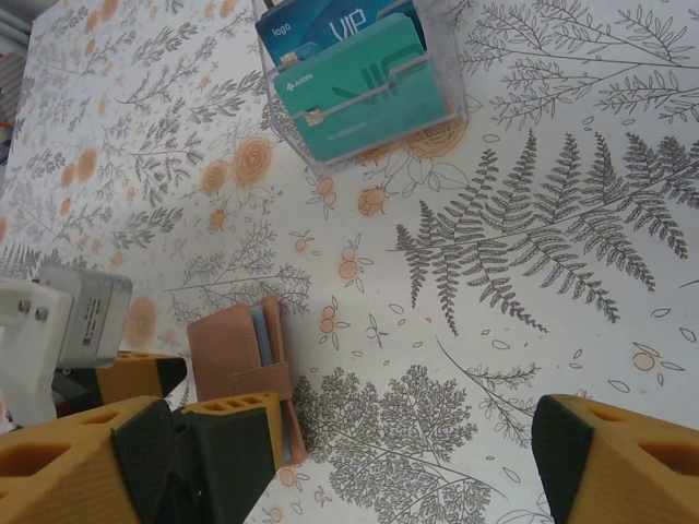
Check: the floral cloth near <496, 264> lies to the left of the end effector? (yes/no)
no
Checking: how far is the floral cloth near <496, 264> from my camera right now? Answer in a sentence.
The depth of the floral cloth near <496, 264> is 8.6 inches.
